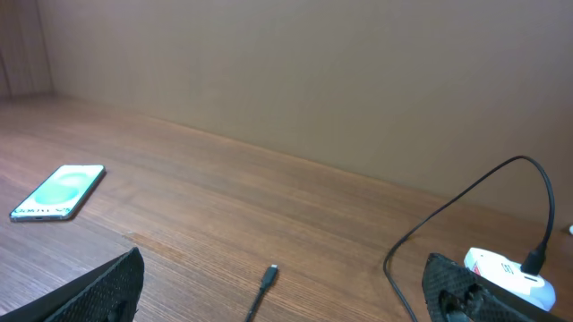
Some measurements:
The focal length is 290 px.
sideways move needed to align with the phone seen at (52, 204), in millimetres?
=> Left by 316 millimetres.
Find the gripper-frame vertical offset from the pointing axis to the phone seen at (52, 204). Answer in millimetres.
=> Down by 145 millimetres.
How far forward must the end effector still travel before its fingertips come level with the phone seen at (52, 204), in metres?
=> 0.255 metres.
